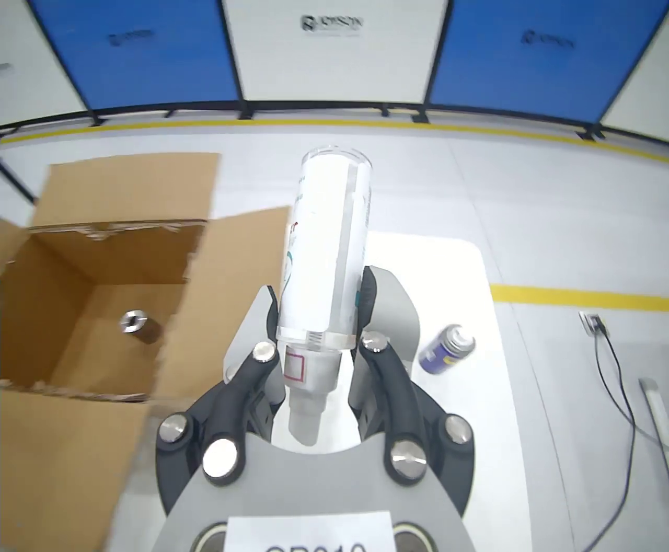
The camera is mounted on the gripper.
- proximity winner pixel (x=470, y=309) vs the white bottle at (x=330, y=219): The white bottle at (x=330, y=219).
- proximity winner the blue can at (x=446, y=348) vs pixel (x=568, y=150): The blue can at (x=446, y=348).
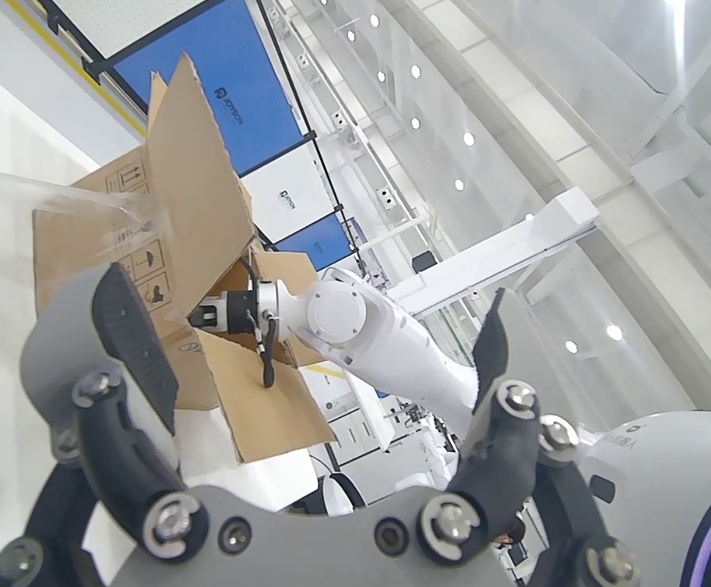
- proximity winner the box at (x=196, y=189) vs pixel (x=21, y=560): Pixel (x=21, y=560).
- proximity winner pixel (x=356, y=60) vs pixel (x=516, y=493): Pixel (x=516, y=493).
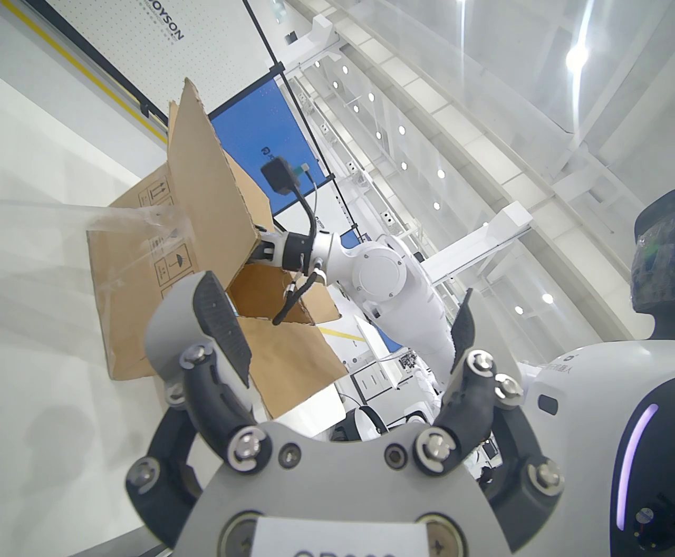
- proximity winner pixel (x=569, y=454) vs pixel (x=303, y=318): Pixel (x=569, y=454).
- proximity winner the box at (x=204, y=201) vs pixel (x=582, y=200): The box at (x=204, y=201).
